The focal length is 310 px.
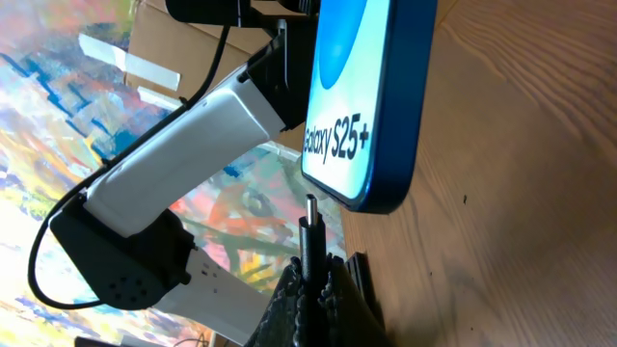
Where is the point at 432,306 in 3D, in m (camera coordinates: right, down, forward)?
(0.179, 0.191, 0.439)

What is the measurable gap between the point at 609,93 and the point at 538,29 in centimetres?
16.7

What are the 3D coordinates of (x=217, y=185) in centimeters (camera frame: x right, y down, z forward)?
(-29.5, 4.5, 105.0)

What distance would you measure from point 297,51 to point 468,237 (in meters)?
0.352

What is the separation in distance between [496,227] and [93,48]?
0.919 meters

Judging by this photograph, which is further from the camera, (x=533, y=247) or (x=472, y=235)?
(x=472, y=235)

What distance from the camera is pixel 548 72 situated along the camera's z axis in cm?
40.8

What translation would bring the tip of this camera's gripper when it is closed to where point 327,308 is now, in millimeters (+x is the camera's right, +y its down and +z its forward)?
(5, -3, -22)

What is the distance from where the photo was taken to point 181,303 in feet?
1.075

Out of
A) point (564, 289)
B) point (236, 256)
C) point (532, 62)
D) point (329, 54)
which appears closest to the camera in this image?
point (329, 54)

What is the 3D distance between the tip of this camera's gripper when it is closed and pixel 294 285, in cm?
1.8

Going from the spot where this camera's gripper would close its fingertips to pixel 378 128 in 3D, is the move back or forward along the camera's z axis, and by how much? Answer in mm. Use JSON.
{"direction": "back", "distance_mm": 44}

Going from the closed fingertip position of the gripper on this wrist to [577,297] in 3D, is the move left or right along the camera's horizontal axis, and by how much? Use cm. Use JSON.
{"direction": "right", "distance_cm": 25.9}

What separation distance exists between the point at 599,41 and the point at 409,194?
32.7 cm

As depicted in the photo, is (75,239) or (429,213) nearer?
(75,239)

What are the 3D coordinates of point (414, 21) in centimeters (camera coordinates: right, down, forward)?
(1.8, -2.4, 5.0)

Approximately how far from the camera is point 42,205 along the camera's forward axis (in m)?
1.016

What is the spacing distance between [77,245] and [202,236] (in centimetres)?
94.7

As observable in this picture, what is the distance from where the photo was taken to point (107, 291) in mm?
293

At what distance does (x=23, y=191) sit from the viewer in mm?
979

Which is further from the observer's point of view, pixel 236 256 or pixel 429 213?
pixel 236 256

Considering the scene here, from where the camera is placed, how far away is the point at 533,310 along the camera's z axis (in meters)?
0.324

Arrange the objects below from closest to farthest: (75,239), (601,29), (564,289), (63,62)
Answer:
(75,239), (564,289), (601,29), (63,62)

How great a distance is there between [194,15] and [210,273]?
268 mm

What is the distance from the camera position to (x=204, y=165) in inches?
10.56

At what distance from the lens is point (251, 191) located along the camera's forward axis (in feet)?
3.484

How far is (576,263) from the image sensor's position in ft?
1.000
